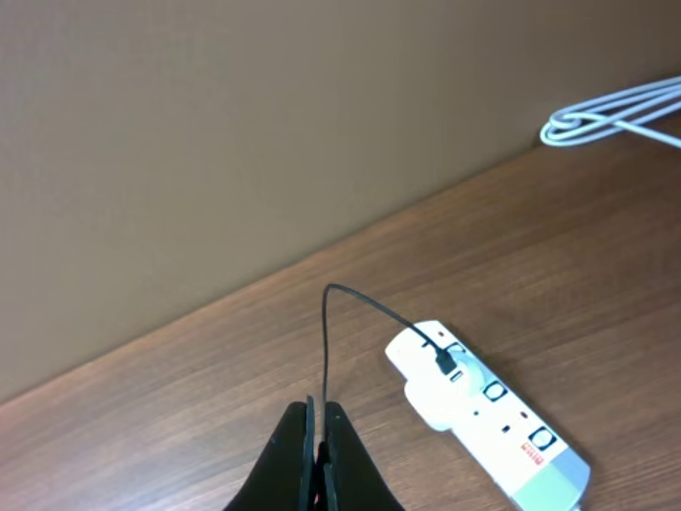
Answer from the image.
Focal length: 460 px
How far away does the point at (444, 277) sit from the point where this was shot?
Answer: The point at (444, 277) sits about 542 millimetres away.
In this picture, how far from the camera is the point at (70, 338)?
Answer: Approximately 612 millimetres.
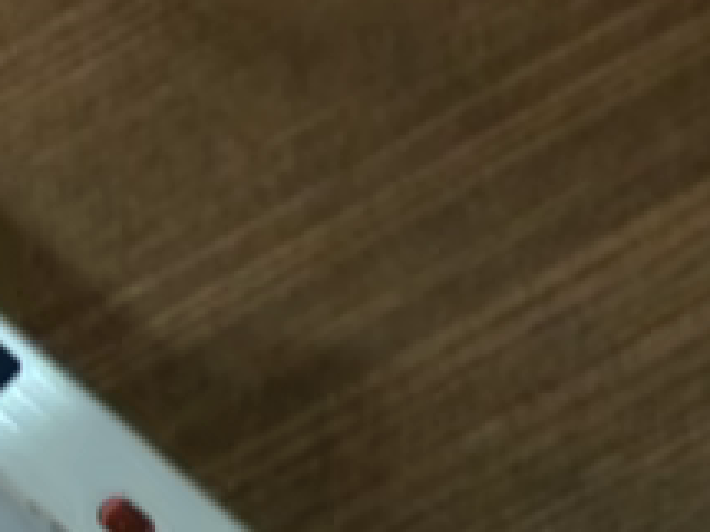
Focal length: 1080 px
How far away does the point at (490, 361) sit from the point where this was shot?
Answer: The point at (490, 361) sits about 160 millimetres away.
In this picture, how far from the camera is the point at (292, 451)?
Answer: Approximately 154 millimetres.
